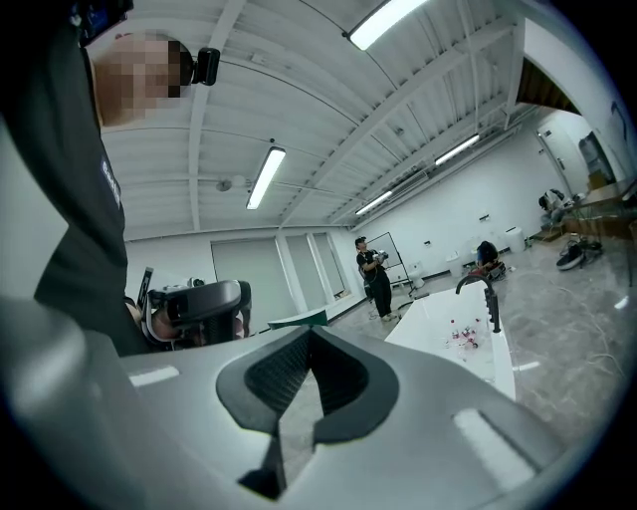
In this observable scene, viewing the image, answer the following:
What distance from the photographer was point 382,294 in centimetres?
285.0

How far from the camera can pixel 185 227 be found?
8.300 ft

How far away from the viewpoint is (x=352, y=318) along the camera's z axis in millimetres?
3706

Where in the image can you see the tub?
(453, 335)

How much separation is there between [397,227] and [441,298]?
13.346 ft

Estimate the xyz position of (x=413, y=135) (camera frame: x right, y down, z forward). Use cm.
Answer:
(188.4, -222.4, 216.4)

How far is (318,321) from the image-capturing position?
3.062 m

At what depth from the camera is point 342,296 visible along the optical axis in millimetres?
4746

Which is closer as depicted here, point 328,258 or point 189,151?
point 189,151

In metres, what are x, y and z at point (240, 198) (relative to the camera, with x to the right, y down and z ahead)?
(-1.413, -0.994, 2.577)

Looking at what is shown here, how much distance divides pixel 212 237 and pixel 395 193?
510.2cm

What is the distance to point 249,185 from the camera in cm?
234.2

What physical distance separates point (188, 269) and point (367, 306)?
4777mm

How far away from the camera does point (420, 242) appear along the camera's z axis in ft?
14.074

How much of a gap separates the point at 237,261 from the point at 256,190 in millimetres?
1968

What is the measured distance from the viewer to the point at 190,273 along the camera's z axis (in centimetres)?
261.8

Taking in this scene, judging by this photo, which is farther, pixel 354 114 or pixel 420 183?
pixel 420 183

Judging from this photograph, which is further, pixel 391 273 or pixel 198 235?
pixel 391 273
